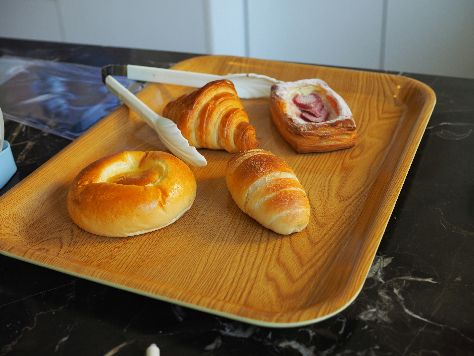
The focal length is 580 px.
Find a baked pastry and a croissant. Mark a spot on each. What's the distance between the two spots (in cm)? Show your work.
Baked pastry: pixel (131, 193), depth ≈ 46.9 cm
Croissant: pixel (213, 117), depth ≈ 56.3 cm
Gap across the image ≈ 9.5 cm
Depth gap = 56.3 - 46.9 = 9.4 cm
Distance = sqrt(gap across the image^2 + depth gap^2) = sqrt(9.5^2 + 9.4^2) = 13.4 cm
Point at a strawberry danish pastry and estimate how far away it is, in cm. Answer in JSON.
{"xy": [312, 116], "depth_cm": 58.3}
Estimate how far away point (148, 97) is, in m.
0.637
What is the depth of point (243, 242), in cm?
46.9
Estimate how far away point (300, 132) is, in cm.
55.1
